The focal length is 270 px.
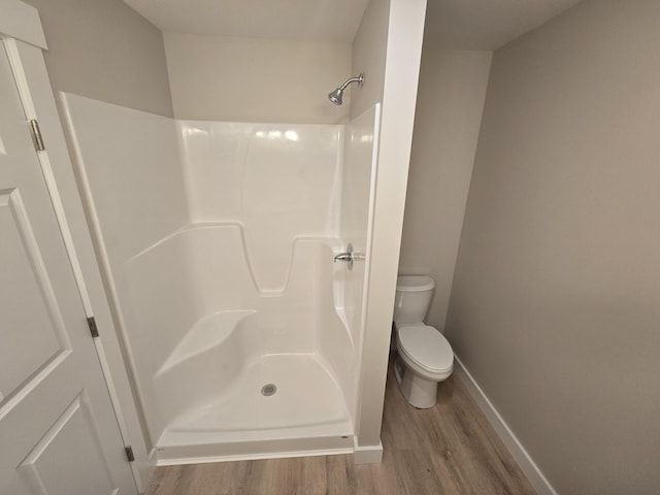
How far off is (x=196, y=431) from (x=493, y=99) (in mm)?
2551

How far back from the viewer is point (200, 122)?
1713mm

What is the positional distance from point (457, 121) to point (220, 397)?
91.5 inches

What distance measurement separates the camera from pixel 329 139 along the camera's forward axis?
1.80 metres

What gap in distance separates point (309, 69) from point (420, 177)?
3.29 ft

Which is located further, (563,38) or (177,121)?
(177,121)

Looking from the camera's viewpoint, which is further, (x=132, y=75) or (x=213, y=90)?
(x=213, y=90)

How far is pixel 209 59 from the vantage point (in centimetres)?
167

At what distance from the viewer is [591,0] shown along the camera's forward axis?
107cm

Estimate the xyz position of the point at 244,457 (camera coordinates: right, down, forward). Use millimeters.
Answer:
(-449, 1109, 1438)

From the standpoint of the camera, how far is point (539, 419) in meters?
1.33

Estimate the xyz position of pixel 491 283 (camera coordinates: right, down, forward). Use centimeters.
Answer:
(100, 22, 168)

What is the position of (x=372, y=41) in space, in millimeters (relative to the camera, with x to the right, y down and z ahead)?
(180, -867, 1147)

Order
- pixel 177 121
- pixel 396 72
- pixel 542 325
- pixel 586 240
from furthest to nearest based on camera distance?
pixel 177 121 → pixel 542 325 → pixel 586 240 → pixel 396 72

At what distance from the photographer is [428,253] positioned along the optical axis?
2.03 metres

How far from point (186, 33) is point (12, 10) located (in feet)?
3.55

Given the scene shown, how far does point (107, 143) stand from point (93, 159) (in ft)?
0.39

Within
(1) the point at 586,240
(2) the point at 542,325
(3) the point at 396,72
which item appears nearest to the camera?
(3) the point at 396,72

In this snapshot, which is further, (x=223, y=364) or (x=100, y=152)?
(x=223, y=364)

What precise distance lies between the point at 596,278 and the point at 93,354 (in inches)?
77.8

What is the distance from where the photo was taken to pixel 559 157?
1226 millimetres

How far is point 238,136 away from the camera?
1.76 meters

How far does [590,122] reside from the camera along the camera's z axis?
109 centimetres
